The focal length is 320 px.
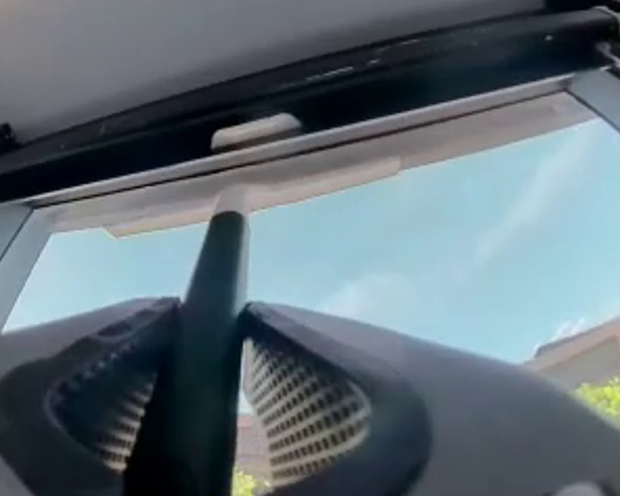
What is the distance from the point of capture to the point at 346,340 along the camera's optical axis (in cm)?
9.5

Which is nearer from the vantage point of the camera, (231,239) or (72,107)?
(231,239)

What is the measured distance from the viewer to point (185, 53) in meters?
0.298

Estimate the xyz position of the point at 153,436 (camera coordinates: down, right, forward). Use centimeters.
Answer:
(5.8, -4.1, 8.6)

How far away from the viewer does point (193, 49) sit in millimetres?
295

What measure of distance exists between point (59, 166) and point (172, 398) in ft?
0.942

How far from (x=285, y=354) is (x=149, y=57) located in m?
0.359

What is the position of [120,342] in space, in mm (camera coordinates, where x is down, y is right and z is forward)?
(27, -47, 76)

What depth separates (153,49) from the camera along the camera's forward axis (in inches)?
11.21

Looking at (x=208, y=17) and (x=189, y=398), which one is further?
(x=208, y=17)

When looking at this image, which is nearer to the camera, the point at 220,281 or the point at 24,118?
the point at 220,281

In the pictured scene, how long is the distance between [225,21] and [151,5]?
0.085 metres

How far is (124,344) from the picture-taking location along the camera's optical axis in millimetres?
76

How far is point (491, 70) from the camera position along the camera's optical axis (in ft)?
0.795

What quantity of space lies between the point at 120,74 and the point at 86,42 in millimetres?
58

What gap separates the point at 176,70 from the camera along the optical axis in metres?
0.311

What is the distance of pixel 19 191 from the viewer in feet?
0.853

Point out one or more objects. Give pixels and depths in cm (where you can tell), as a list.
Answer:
- dark handle (200, 335): 10.5 cm
- blade (235, 189)
